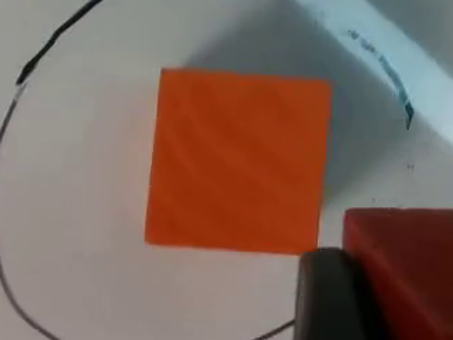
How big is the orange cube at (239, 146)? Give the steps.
True size ~ 4.7 cm
Edge pixels: (231, 248), (245, 75)
Size in the image = sqrt((245 - 231)**2 + (248 - 75)**2) = 174 px
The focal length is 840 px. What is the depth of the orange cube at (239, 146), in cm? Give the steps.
Distance from the camera = focal length * true size / size in the image = 840 * 4.7 / 174 = 22.7 cm
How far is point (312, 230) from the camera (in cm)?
23.0
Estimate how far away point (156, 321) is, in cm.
27.9
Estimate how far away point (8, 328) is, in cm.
27.6
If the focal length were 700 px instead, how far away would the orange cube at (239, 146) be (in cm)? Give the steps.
Distance from the camera = focal length * true size / size in the image = 700 * 4.7 / 174 = 18.9 cm
